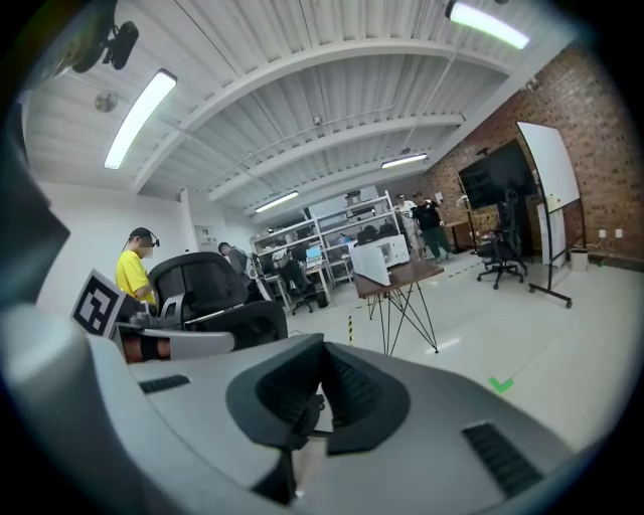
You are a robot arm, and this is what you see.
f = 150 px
[request] What's the depth to the microwave located at column 370, row 263 (centimetres)? Reply in plain English.
[reply] 105 cm or so.
[request] Is pixel column 377, row 139 in excess of 100 cm from the lens? (yes/no)
[reply] Yes
[request] Let me know the depth of pixel column 310, row 174. Report lengths in centimetres. Reply in plain English.
[reply] Close to 352 cm.
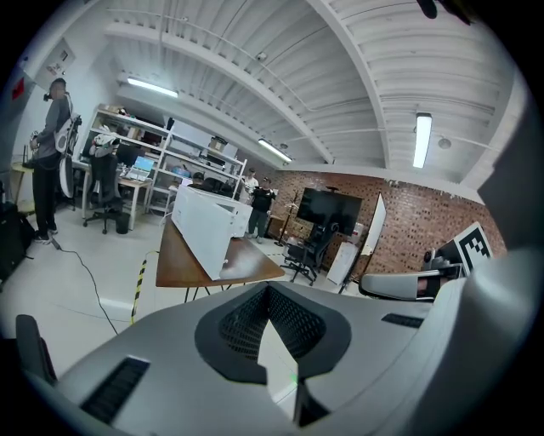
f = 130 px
[request] What's the depth to pixel column 354, row 214 (centimetres)? Reply in plain English.
[reply] 203 cm or so.
[request] Is pixel column 298, row 273 in excess of 100 cm from the lens? (yes/no)
[reply] Yes
[request] Let me know the depth of the microwave door located at column 203, row 235. Report lengths in centimetres. Reply in plain English.
[reply] Close to 47 cm.
